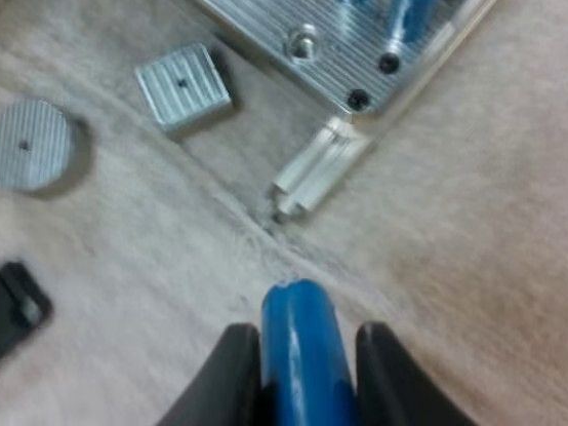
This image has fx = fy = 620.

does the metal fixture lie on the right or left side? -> left
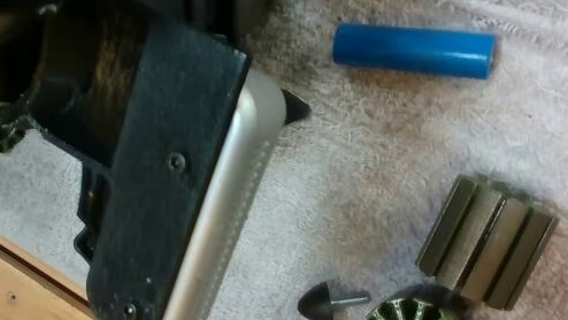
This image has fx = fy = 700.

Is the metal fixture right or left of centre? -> right
